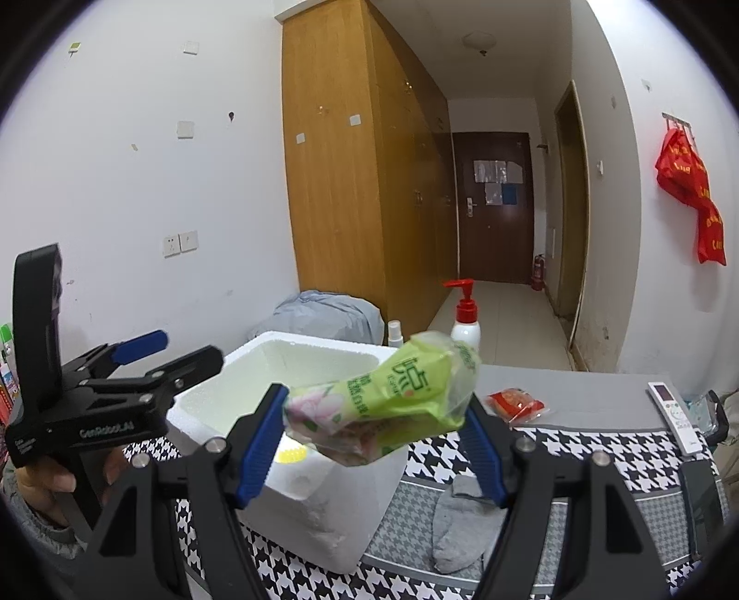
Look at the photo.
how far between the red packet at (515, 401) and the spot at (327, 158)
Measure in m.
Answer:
1.471 m
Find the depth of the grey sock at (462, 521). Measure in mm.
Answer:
218 mm
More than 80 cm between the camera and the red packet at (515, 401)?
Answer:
no
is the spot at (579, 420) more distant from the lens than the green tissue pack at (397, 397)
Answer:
yes
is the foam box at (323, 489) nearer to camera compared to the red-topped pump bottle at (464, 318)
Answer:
yes
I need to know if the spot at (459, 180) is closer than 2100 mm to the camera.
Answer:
no
